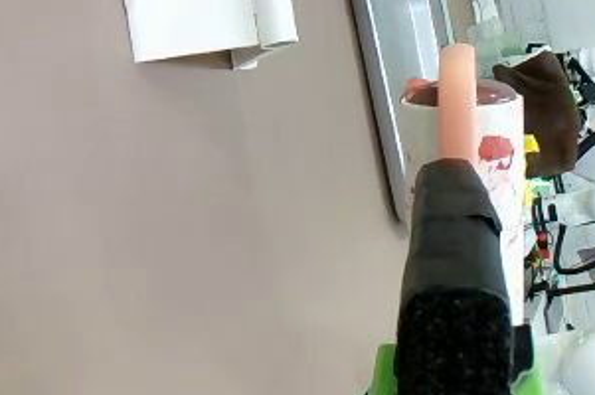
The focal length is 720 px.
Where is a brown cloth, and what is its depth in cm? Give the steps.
Location: (550, 113)
Edges: (525, 61), (562, 170)
Apparent size = √((562 − 525)² + (170 − 61)²) = 115 px
True size ≈ 15.2 cm
Distance from the camera = focal length × true size / apparent size = 720 × 15.2 / 115 = 95.2 cm
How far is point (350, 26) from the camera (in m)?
0.84
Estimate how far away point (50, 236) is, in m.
0.35
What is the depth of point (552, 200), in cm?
223.6
